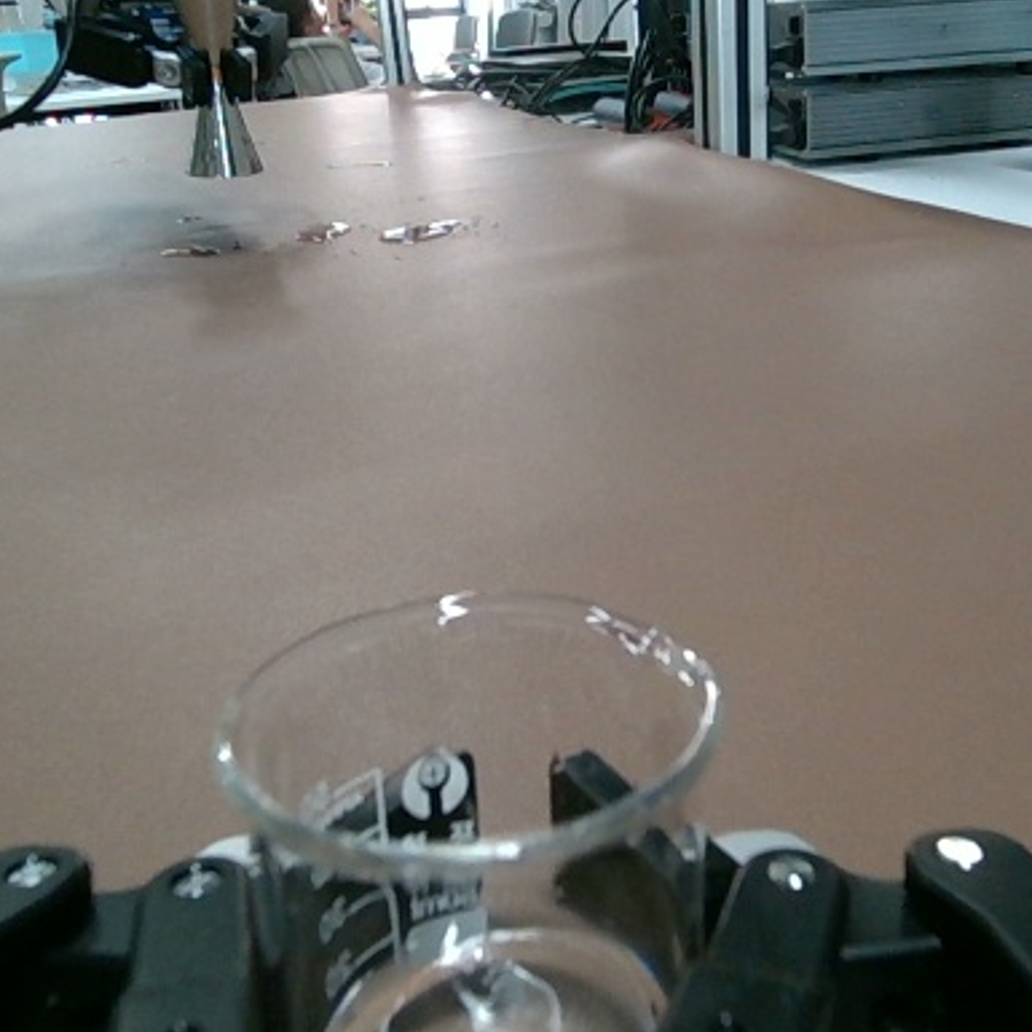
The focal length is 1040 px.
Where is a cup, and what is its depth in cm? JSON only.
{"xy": [459, 773], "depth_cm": 14.6}
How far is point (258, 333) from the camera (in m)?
0.445
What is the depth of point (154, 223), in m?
0.710
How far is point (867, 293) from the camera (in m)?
0.435
